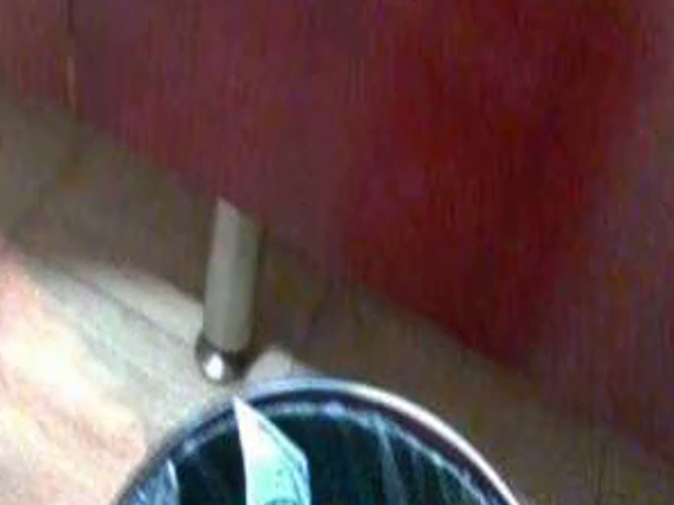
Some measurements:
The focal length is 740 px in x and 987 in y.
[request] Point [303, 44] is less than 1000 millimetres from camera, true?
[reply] Yep.
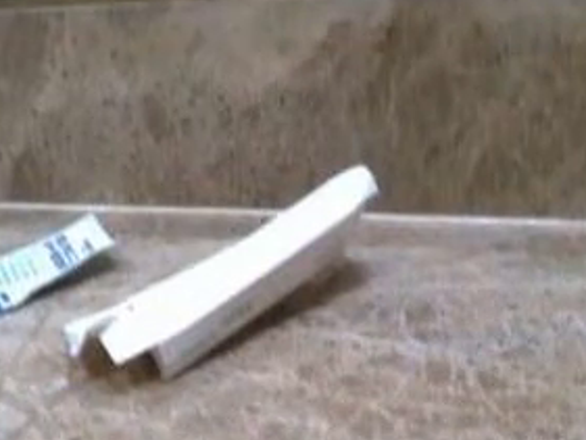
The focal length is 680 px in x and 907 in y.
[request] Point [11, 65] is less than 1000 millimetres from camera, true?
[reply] Yep.
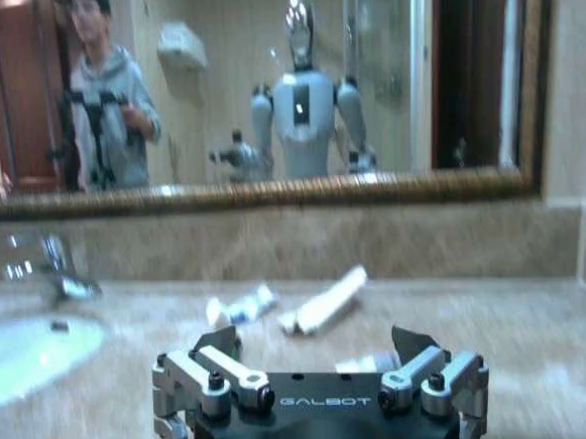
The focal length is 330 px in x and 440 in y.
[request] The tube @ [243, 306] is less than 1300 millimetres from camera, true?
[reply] Yep.
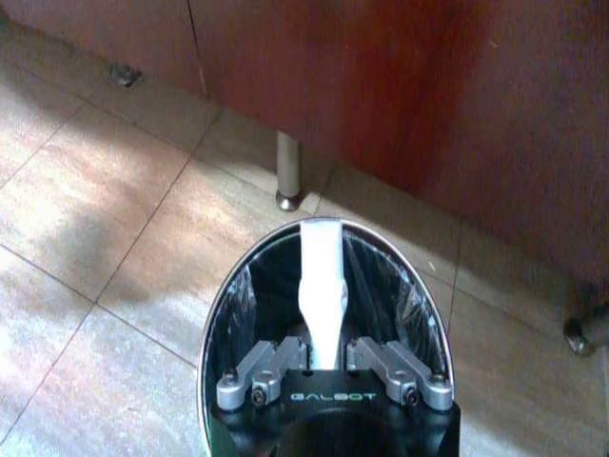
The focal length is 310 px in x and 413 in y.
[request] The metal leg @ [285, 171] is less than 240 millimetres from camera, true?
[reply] Nope.
